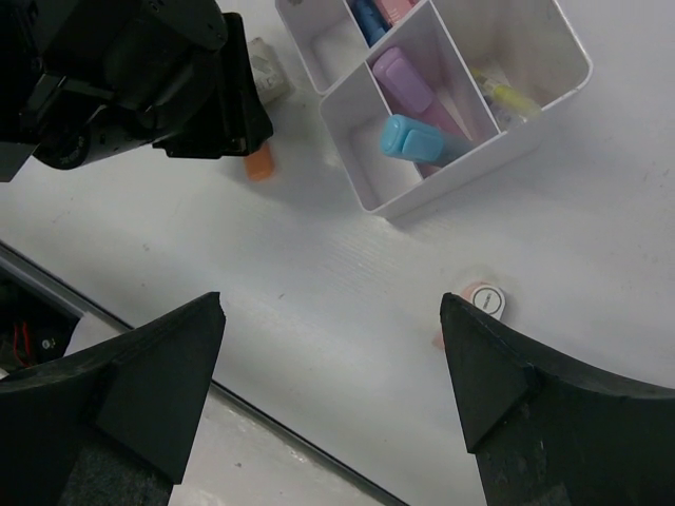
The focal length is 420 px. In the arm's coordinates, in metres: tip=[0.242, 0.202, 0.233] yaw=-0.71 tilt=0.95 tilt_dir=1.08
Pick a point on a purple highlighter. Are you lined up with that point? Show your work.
Purple highlighter: pixel (394, 71)
Where the gripper would land if lowered vertically: (418, 283)
Error right in the picture ~ 0.000 m
Error up in the picture ~ 0.141 m
Picture right, in the arm's axes = (cos(yaw), sin(yaw)) = (cos(-0.71), sin(-0.71)) = (0.758, -0.652)
Picture up, in the arm's axes = (-sin(yaw), cos(yaw)) = (0.652, 0.758)
Move = error right * picture right + error up * picture up = 0.000 * (0.758, -0.652) + 0.141 * (0.652, 0.758) = (0.092, 0.107) m
Target = tip + move = (0.242, 0.202) + (0.092, 0.107) = (0.334, 0.309) m
Distance to move = sqrt(0.092**2 + 0.107**2) = 0.141 m
Lined up (within 0.02 m)? 0.141 >= 0.02, so no
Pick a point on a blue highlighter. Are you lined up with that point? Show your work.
Blue highlighter: pixel (408, 139)
Where the gripper would land if lowered vertically: (418, 283)
Error right in the picture ~ 0.015 m (as if seen from straight overhead; perspective puts the point's pixel left of the landing spot)
Error up in the picture ~ 0.082 m
Picture right, in the arm's axes = (cos(yaw), sin(yaw)) = (cos(-0.71), sin(-0.71)) = (0.758, -0.652)
Picture up, in the arm's axes = (-sin(yaw), cos(yaw)) = (0.652, 0.758)
Move = error right * picture right + error up * picture up = 0.015 * (0.758, -0.652) + 0.082 * (0.652, 0.758) = (0.065, 0.052) m
Target = tip + move = (0.242, 0.202) + (0.065, 0.052) = (0.307, 0.254) m
Distance to move = sqrt(0.065**2 + 0.052**2) = 0.083 m
Lined up (within 0.02 m)? 0.083 >= 0.02, so no
